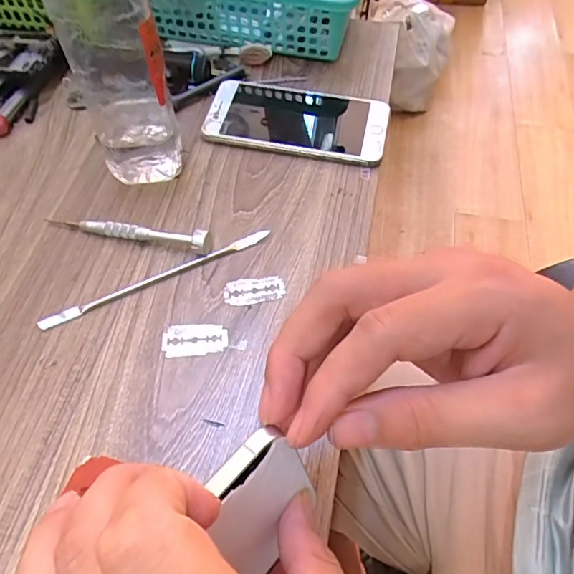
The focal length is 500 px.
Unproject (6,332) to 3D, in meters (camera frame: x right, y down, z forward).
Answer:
(-0.187, 0.030, 0.335)

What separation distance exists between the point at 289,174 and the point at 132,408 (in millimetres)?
222

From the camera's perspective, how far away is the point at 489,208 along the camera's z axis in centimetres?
140.1

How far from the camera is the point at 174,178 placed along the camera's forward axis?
412 millimetres

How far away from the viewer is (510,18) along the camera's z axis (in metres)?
1.91

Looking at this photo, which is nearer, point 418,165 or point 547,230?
point 547,230

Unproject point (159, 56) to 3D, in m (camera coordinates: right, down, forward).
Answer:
(-0.085, -0.153, 0.331)

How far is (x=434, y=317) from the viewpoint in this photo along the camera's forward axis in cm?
17.9

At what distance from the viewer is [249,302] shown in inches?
13.71

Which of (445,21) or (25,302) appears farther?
(445,21)

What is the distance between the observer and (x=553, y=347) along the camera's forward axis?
0.594ft

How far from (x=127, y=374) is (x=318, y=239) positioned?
0.542ft

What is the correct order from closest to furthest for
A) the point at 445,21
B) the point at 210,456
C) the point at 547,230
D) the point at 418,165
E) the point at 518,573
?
1. the point at 210,456
2. the point at 518,573
3. the point at 547,230
4. the point at 418,165
5. the point at 445,21

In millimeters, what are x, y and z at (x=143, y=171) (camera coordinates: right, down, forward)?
(-116, -93, 404)

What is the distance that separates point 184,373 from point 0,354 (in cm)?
12.1

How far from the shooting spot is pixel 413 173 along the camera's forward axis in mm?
1505

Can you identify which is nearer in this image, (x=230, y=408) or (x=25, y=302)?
(x=230, y=408)

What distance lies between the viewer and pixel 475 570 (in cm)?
38.6

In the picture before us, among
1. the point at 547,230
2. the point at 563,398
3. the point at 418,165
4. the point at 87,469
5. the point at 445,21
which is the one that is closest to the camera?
the point at 563,398

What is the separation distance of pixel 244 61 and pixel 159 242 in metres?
0.23

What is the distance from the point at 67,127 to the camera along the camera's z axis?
1.455ft

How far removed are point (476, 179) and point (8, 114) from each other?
51.85 inches

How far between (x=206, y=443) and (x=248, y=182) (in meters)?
0.21
